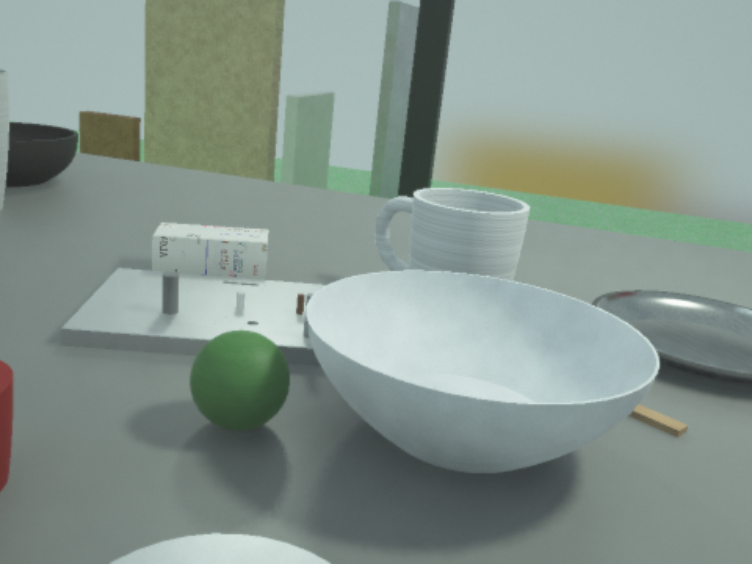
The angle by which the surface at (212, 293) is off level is 0 degrees.
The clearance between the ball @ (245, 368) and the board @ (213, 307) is 4.7 cm.
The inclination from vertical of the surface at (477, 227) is 2 degrees.
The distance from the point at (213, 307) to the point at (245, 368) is 13.7 cm.
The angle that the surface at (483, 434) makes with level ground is 62 degrees.
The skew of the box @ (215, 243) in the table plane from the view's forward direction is 81 degrees.
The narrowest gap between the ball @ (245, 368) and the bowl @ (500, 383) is 1.3 cm.
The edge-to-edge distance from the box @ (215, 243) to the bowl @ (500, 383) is 13.6 cm.
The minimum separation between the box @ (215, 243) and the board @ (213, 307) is 1.0 cm.
